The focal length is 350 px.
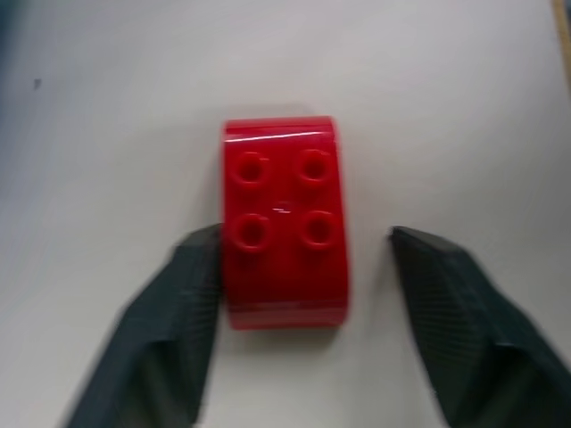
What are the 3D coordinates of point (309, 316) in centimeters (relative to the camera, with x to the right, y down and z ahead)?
(0.6, 2.6, 8.8)

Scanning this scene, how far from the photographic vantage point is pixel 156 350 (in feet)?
0.20

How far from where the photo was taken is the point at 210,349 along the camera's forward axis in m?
0.08

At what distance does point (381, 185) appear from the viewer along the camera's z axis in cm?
10.4

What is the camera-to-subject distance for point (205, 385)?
7.6 centimetres

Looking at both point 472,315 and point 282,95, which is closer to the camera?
point 472,315

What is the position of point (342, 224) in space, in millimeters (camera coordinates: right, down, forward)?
(13, 2, 83)

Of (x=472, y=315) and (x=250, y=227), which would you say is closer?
(x=472, y=315)

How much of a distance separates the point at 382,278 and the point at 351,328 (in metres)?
0.02

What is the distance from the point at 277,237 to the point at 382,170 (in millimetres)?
41

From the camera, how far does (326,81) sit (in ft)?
0.36

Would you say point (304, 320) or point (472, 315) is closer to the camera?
point (472, 315)

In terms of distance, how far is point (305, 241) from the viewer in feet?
0.27

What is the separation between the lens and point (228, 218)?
8.6 centimetres

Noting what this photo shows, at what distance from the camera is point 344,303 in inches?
3.35

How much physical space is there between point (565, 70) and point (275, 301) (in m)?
0.11

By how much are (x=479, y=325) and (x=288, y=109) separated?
0.254 feet

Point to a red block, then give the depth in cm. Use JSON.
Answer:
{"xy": [283, 223], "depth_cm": 8.5}
